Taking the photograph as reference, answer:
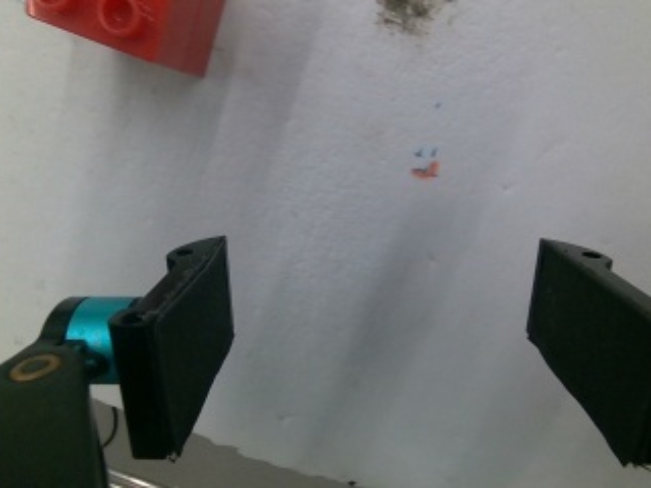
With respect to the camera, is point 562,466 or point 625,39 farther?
point 562,466

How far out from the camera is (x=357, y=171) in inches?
5.89

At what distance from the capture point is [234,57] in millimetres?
142

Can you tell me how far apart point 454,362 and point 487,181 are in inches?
2.71

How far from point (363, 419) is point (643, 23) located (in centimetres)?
16.7

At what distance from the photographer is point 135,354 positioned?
0.217 feet

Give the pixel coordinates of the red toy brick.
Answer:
(125, 31)

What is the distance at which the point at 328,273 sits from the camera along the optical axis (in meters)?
0.159

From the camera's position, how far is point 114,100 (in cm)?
14.8

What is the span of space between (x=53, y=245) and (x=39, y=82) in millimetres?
56

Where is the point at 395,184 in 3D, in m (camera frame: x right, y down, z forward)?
(0.024, -0.020, 0.150)

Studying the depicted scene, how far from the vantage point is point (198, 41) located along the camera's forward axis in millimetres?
129

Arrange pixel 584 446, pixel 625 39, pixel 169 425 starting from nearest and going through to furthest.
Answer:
pixel 169 425, pixel 625 39, pixel 584 446

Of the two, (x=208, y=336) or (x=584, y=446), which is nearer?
(x=208, y=336)

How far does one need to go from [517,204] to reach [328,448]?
0.119m

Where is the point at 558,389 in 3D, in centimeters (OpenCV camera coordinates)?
(9.0, 5.6, 16.7)

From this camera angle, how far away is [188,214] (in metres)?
0.156

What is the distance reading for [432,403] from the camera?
0.558 feet
